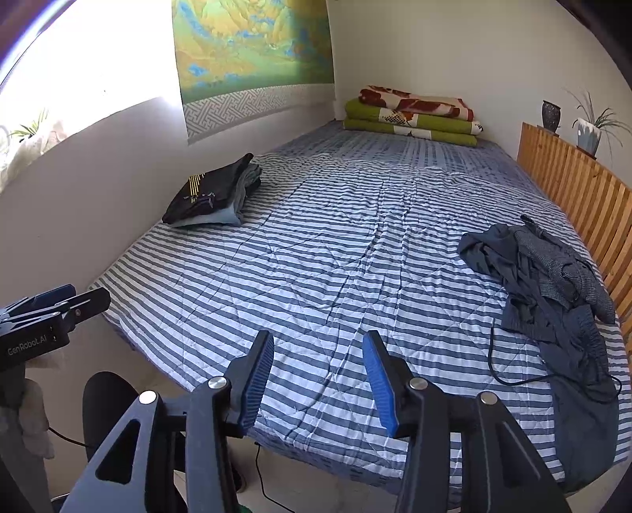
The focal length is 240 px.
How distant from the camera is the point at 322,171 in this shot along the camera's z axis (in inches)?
31.66

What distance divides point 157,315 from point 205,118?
0.718 metres

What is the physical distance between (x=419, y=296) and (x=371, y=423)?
21.6 centimetres

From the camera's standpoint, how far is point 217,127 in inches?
29.67

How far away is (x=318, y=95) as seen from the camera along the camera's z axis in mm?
1355

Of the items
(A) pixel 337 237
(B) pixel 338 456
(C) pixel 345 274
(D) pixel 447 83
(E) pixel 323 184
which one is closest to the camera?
(B) pixel 338 456

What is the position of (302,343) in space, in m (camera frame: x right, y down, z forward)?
(-0.020, 0.098, 0.337)

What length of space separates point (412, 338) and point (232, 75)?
1093mm

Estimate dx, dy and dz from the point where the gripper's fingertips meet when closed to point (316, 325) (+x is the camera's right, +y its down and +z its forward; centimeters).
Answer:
(-0.2, 3.9, 22.4)

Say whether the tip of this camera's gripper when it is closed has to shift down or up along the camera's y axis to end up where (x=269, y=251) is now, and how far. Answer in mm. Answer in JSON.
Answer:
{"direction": "up", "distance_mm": 84}

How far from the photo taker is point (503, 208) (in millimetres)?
555

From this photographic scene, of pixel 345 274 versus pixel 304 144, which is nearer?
pixel 345 274

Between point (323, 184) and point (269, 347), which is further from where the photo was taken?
point (323, 184)

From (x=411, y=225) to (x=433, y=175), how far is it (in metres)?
0.351

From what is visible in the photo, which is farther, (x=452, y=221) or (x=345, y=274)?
(x=452, y=221)

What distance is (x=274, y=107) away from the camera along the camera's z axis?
1011 mm

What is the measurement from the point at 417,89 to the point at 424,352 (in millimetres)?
1899

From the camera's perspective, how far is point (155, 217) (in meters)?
0.683

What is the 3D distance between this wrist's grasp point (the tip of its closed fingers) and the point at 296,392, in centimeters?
19.1

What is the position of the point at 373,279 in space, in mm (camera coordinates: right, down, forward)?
(96, 9, 412)

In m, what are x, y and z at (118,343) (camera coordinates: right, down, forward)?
(-0.666, 0.235, 0.589)

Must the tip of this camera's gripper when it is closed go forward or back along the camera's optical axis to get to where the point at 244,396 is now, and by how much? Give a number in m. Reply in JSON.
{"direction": "back", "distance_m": 0.057}

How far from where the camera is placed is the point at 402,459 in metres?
0.195

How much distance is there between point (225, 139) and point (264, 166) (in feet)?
0.692

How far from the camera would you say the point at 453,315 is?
0.335m

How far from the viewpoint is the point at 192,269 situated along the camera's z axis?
0.483 meters

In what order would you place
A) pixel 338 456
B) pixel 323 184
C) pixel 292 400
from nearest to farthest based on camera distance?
1. pixel 338 456
2. pixel 292 400
3. pixel 323 184
